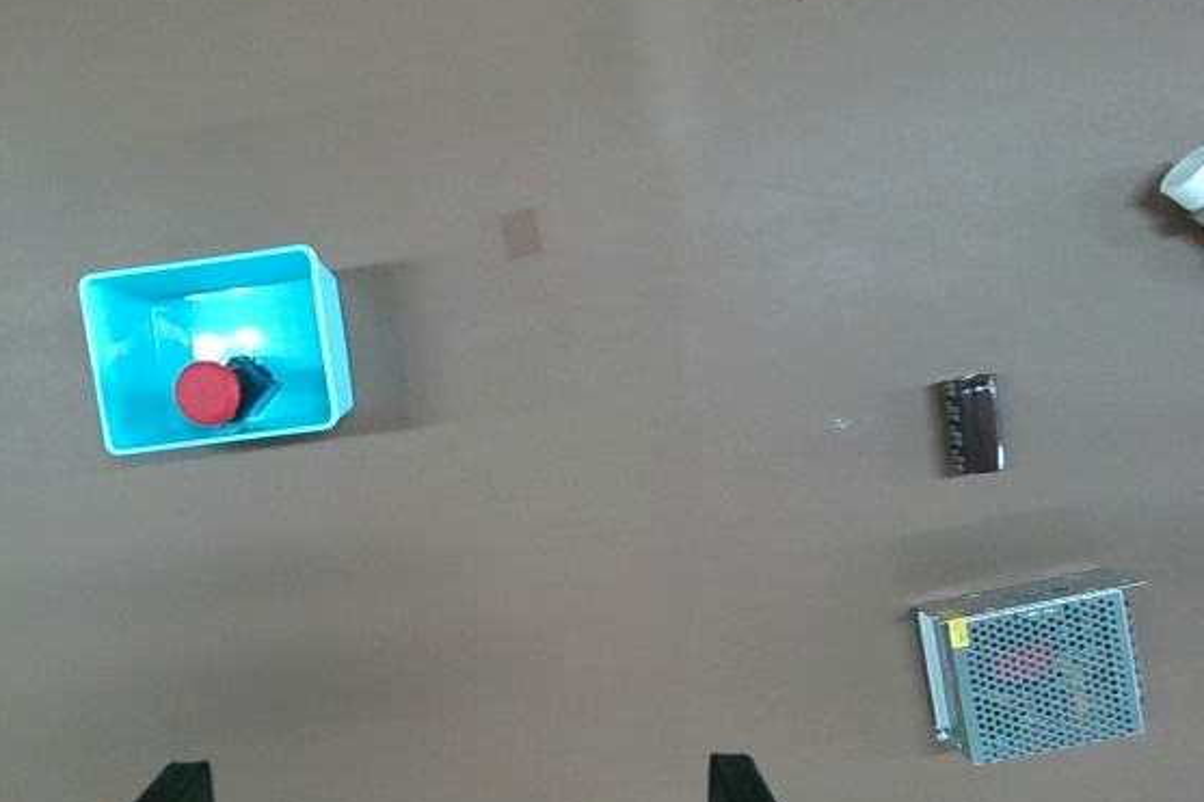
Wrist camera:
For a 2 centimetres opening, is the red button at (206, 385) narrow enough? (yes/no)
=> No.
